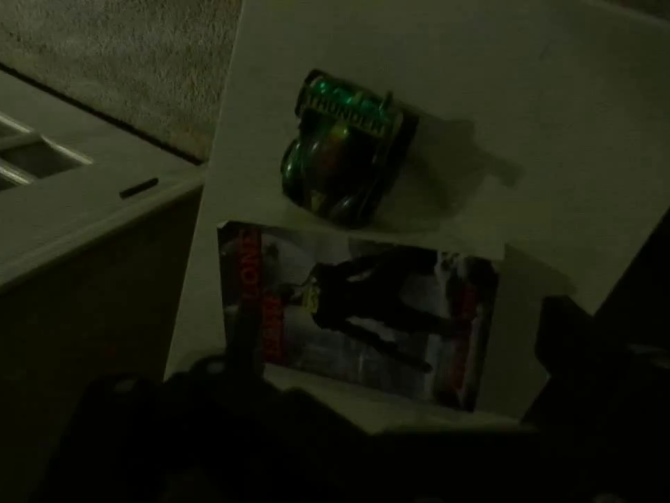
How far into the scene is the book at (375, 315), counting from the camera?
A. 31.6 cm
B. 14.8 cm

A.

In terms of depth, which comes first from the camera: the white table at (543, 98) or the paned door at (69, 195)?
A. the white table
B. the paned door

A.

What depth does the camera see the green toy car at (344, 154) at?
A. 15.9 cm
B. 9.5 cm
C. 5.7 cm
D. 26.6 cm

D.

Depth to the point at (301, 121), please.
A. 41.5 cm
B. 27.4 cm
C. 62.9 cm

B.

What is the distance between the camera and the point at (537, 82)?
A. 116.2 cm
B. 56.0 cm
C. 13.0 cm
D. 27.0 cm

D.

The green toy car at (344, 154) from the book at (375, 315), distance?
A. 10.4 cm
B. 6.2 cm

A.

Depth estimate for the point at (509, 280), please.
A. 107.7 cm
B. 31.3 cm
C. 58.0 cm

B.

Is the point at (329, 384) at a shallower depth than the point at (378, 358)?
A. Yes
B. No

B.

